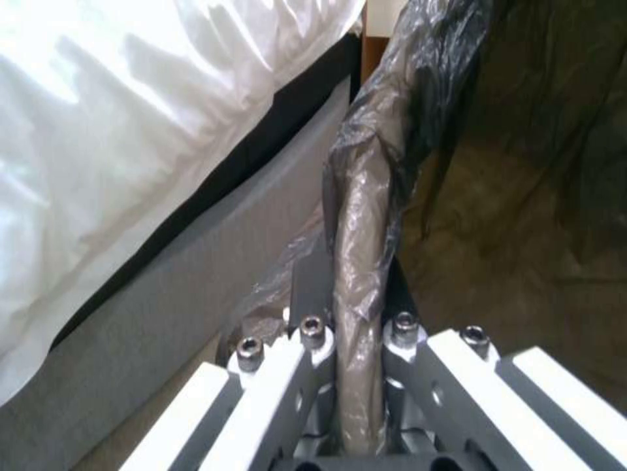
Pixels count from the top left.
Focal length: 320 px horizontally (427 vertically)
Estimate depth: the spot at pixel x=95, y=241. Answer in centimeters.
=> 37.3 centimeters
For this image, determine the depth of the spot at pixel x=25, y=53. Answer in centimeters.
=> 27.6 centimeters
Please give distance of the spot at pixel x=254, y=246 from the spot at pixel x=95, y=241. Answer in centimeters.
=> 37.3 centimeters
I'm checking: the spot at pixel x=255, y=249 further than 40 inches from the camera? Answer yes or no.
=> no
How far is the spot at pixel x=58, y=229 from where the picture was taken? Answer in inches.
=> 12.8 inches
